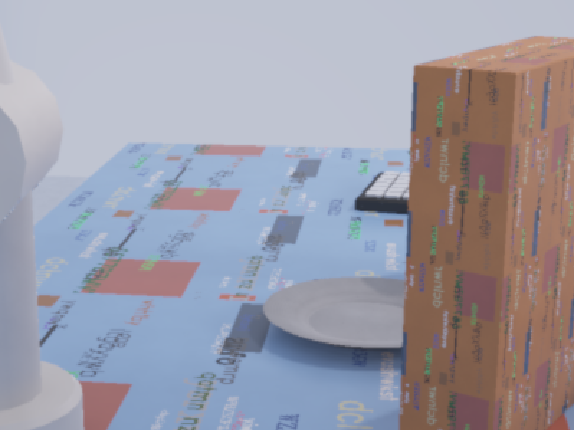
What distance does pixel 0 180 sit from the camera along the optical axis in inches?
22.75

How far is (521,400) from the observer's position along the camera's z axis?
65.8cm

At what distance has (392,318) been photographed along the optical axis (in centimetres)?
87.6

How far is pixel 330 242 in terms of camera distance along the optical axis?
108.7 centimetres

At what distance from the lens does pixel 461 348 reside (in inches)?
24.75

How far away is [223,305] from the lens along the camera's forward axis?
91.0 cm

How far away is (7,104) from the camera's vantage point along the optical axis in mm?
580
